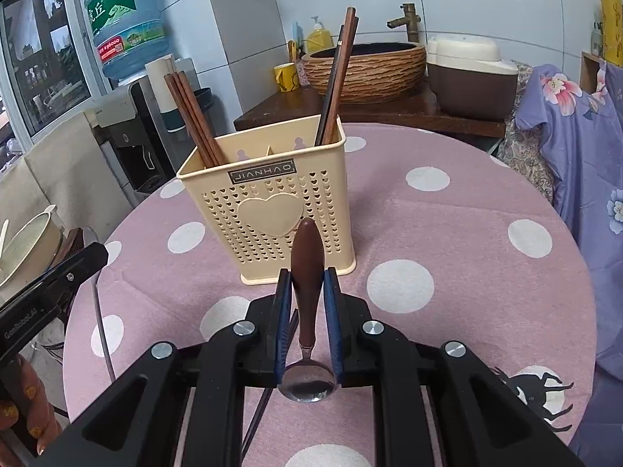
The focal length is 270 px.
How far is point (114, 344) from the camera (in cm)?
24.9
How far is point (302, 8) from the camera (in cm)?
89.5
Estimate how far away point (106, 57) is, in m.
0.593
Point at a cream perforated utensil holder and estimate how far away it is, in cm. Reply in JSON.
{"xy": [253, 200], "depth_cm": 22.2}
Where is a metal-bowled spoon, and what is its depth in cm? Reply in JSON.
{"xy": [307, 381], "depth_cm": 10.2}
